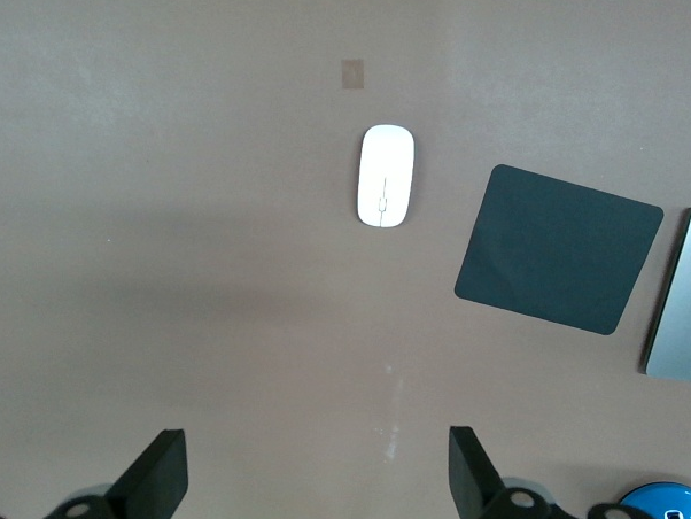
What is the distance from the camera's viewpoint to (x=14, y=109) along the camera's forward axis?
50.4cm

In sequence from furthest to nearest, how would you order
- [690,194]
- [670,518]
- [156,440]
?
1. [670,518]
2. [690,194]
3. [156,440]

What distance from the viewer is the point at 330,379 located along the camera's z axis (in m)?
0.566

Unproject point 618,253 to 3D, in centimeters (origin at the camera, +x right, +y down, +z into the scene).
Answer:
(31.9, -0.7, 51.6)

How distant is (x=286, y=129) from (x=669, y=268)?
1.561 feet

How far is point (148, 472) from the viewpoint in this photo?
0.121 m

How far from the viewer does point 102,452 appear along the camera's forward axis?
0.604 m

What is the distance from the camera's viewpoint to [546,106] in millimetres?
484

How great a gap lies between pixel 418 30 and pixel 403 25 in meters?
0.017

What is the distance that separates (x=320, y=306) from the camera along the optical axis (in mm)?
545

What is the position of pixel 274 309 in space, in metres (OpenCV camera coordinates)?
(-0.087, 0.062, 0.548)

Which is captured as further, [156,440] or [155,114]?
[155,114]

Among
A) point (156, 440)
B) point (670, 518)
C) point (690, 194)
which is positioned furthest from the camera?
point (670, 518)

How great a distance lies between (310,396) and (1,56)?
52.6 centimetres

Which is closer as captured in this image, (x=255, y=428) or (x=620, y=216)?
(x=620, y=216)

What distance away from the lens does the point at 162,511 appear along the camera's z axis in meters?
0.130

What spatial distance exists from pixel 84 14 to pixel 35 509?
661mm

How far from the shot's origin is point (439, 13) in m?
0.468

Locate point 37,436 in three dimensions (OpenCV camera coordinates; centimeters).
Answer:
(-42.2, 24.3, 60.1)

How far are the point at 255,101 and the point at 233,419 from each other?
400 mm

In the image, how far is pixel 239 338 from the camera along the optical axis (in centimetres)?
55.8

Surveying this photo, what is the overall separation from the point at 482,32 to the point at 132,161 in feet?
1.353

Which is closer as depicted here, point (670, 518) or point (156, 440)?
point (156, 440)
